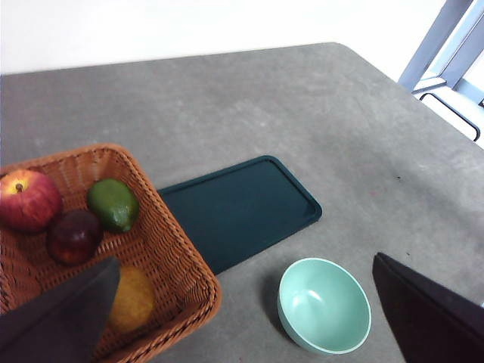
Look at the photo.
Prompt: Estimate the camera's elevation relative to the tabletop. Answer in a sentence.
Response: The camera is at 43.1 centimetres.

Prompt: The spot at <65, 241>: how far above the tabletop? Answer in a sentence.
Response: It's 6.4 centimetres up.

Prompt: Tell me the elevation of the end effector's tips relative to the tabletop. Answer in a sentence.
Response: I'd estimate 32.4 centimetres.

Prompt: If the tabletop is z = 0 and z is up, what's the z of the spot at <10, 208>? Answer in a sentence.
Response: Its height is 6.9 centimetres.

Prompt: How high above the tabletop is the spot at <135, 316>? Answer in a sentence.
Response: It's 4.7 centimetres up.

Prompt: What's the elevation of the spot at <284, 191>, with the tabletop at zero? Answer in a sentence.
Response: Its height is 0.0 centimetres.

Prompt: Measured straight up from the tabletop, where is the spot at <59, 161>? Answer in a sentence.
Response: Its height is 6.0 centimetres.

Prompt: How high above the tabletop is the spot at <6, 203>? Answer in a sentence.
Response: It's 7.3 centimetres up.

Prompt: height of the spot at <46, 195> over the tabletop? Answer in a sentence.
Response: It's 7.2 centimetres up.

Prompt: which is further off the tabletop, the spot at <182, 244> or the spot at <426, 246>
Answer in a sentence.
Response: It's the spot at <182, 244>.

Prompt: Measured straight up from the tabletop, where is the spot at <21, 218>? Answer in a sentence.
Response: Its height is 5.9 centimetres.

